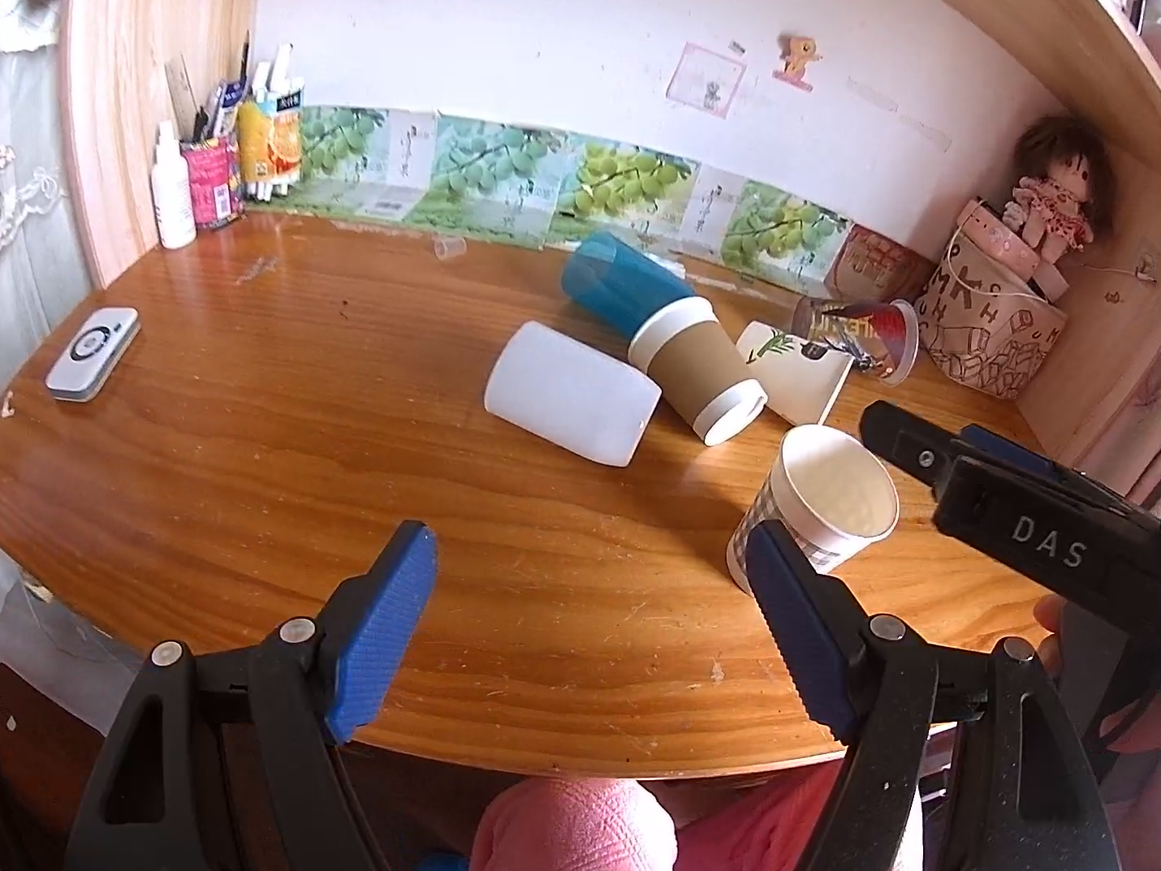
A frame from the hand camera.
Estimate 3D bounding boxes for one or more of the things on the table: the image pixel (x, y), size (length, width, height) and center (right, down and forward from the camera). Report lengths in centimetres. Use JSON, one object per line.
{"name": "white plastic cup", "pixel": [590, 403], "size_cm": [8.9, 4.4, 5.6], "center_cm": [-0.7, -1.4, 28.7]}

